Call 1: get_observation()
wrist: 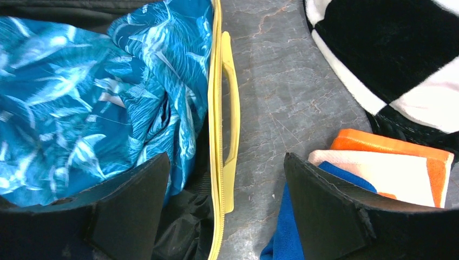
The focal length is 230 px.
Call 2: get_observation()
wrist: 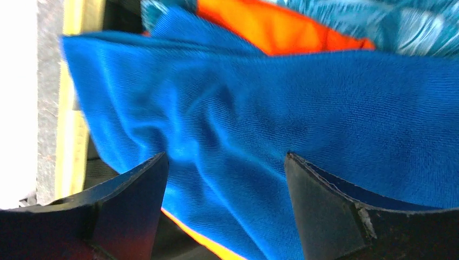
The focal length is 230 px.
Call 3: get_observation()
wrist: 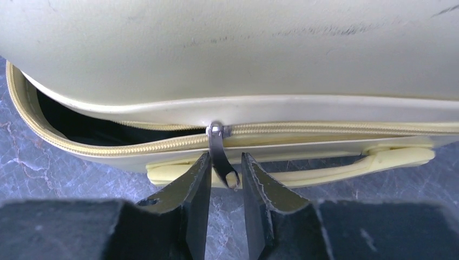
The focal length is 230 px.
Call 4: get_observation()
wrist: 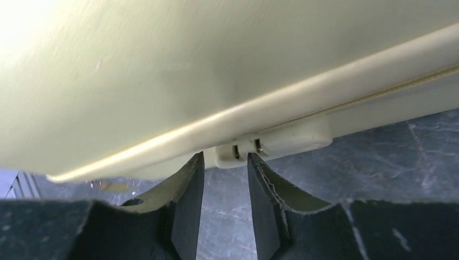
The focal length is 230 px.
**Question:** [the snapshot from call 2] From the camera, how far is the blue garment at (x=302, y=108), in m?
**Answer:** I'd say 0.150 meters.

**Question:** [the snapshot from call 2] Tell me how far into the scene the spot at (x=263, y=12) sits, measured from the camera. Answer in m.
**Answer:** About 0.168 meters.

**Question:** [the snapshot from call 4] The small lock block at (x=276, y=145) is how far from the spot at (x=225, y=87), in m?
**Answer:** Close to 0.061 meters.

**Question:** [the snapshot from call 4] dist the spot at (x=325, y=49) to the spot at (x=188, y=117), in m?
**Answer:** 0.073 meters or so.

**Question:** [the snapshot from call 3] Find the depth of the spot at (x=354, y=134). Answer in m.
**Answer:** Depth: 0.152 meters.

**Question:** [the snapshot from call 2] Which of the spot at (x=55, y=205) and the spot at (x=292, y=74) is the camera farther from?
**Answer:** I think the spot at (x=292, y=74).

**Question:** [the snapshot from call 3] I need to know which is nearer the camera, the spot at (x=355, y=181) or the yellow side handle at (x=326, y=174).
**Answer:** The yellow side handle at (x=326, y=174), by the look of it.

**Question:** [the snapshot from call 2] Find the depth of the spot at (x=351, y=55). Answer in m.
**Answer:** Close to 0.143 meters.

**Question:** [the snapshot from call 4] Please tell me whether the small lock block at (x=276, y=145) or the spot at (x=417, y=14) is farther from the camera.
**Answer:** That's the small lock block at (x=276, y=145).

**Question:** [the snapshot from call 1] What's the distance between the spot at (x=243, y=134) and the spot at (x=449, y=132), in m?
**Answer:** The distance is about 0.267 meters.

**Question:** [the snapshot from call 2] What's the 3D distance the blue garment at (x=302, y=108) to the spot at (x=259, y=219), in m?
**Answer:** Best guess: 0.081 meters.

